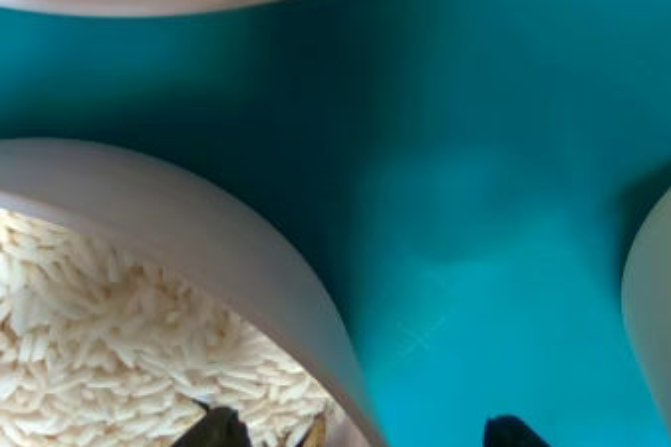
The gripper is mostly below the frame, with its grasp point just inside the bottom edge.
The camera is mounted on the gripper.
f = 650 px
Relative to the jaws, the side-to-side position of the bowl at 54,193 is 1.3 inches left.
